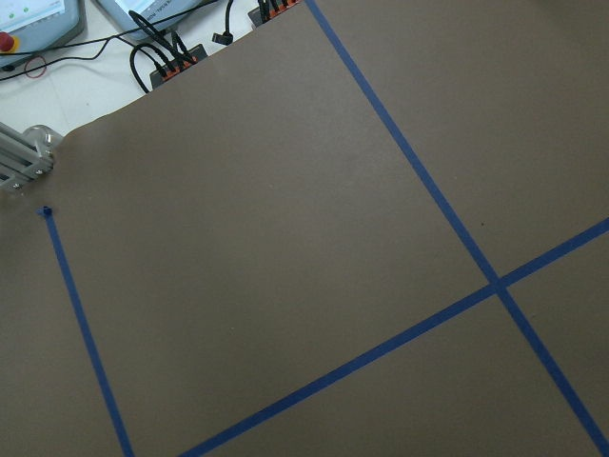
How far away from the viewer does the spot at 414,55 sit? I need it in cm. 49.1 cm.
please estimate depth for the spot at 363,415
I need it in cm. Depth: 40.5 cm.
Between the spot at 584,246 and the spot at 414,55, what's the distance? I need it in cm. Best guess: 26.3 cm.
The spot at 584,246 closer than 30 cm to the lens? No
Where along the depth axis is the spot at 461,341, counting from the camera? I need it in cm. 40.5 cm, roughly.
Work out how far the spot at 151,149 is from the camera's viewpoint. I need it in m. It's about 0.524 m away.
